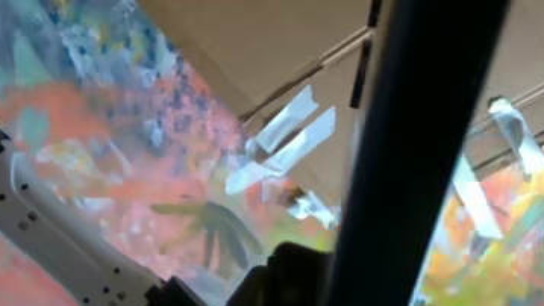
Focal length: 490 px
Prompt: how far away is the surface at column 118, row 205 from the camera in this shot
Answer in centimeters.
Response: 120.8cm from the camera.

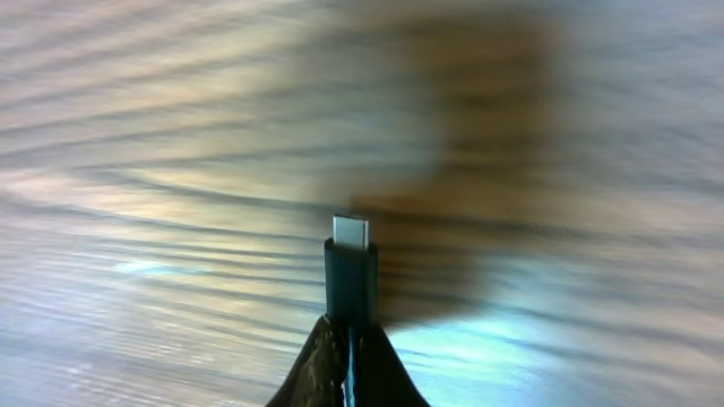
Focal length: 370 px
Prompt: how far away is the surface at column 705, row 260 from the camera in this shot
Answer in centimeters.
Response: 7.4cm from the camera.

